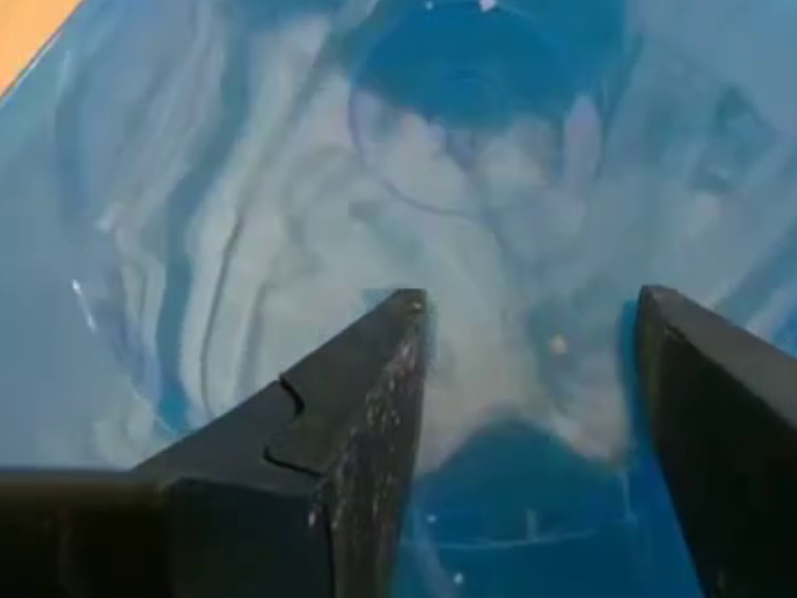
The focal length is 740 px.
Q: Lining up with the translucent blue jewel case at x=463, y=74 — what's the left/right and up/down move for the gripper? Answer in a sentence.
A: Aiming the tool tip at the translucent blue jewel case at x=463, y=74 without moving forward requires 0.7 centimeters to the left and 3.1 centimeters up.
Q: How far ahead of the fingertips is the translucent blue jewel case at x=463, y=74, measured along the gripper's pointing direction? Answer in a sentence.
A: The remaining forward travel before the fingers are even with the translucent blue jewel case at x=463, y=74 is 3.4 centimeters.
